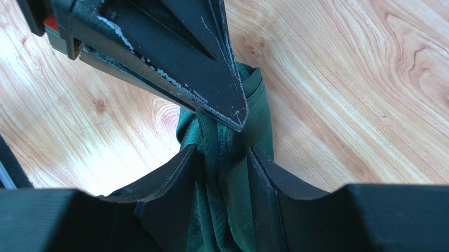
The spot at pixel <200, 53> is 0.116 metres above the work surface.
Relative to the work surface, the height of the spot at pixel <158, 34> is 0.130 metres.
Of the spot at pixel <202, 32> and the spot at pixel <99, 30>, the spot at pixel <99, 30> is higher.
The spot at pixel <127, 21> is 0.139 metres above the work surface.
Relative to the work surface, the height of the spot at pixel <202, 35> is 0.117 metres.
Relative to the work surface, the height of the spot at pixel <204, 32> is 0.117 metres.
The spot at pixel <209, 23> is 0.114 metres above the work surface.
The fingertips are 0.061 metres off the work surface.
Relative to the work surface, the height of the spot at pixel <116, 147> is 0.000 metres.
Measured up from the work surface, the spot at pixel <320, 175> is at 0.000 metres.
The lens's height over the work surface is 0.209 metres.
